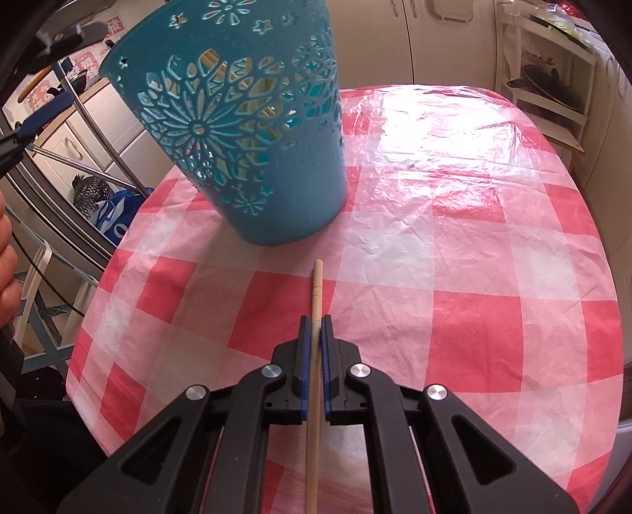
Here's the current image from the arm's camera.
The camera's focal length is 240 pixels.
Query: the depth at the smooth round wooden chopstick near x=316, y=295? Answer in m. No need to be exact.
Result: It's 0.14 m away.
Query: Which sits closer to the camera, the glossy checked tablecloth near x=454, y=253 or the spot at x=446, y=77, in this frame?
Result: The glossy checked tablecloth near x=454, y=253 is the nearer one.
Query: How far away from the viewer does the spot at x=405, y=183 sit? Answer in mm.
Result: Depth: 173 mm.
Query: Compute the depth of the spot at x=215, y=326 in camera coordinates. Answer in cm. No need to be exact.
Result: Maybe 15 cm.
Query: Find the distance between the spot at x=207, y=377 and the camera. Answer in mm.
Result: 128 mm, roughly.
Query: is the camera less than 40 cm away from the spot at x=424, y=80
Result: No
